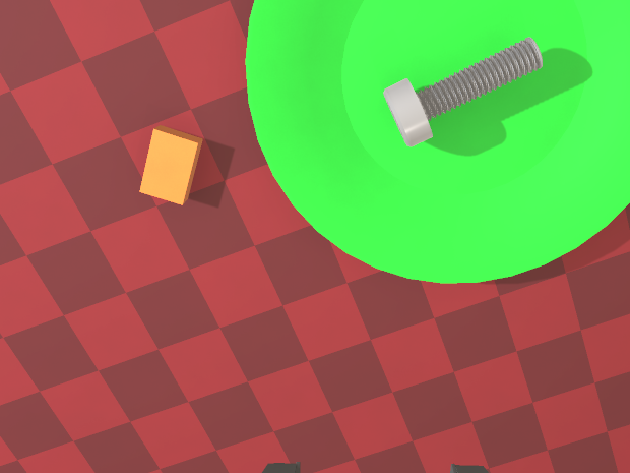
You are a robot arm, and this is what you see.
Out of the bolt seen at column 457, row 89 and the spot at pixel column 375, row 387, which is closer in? the bolt seen at column 457, row 89
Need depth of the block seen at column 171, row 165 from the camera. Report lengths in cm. 36.5 cm
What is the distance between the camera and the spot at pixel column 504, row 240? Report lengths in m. 0.373 m
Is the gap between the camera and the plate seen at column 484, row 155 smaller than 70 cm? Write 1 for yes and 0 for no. 1
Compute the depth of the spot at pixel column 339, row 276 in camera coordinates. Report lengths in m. 0.403 m
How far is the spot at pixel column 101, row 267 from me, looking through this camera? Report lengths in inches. 16.0 in
